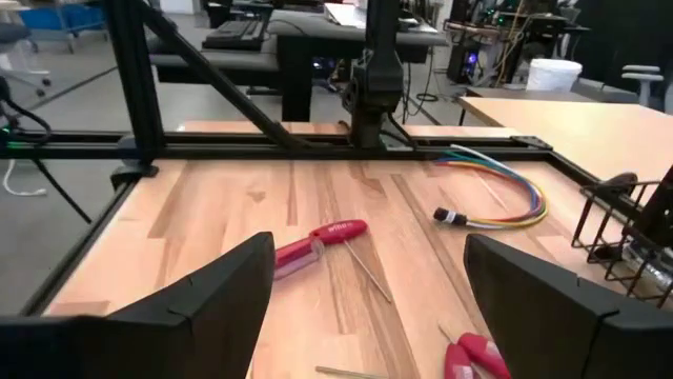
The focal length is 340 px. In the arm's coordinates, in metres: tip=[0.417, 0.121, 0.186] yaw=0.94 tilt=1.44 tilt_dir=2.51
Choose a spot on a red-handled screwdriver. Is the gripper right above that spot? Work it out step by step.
Red-handled screwdriver: pixel (320, 241)
Going straight down, the gripper lands: below the picture
Gap right in the picture ≈ -0.029 m
Gap up in the picture ≈ 0.224 m
Picture right, in the arm's axes = (cos(yaw), sin(yaw)) = (cos(0.94), sin(0.94)) = (0.590, 0.808)
Picture up, in the arm's axes = (-sin(yaw), cos(yaw)) = (-0.808, 0.590)
Move = gap right · picture right + gap up · picture up = -0.029 · (0.590, 0.808) + 0.224 · (-0.808, 0.590) = (-0.198, 0.109) m
New position = tip + move = (0.417, 0.121) + (-0.198, 0.109) = (0.219, 0.230) m
Length of the move = √((-0.198)² + 0.109²) = 0.226 m
Lined up (within 0.02 m)? 0.226 ≥ 0.02, so no
